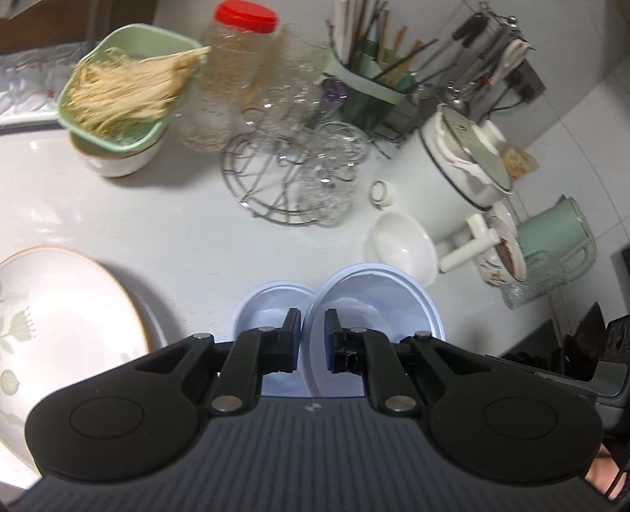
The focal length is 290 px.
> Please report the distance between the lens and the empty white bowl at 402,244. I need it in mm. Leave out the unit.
435
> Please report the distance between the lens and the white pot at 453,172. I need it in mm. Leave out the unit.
348
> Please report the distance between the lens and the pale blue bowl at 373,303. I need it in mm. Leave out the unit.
214
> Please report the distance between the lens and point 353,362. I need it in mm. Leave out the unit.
104
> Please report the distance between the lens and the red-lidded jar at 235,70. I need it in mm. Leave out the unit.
280
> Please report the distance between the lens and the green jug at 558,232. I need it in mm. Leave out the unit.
520
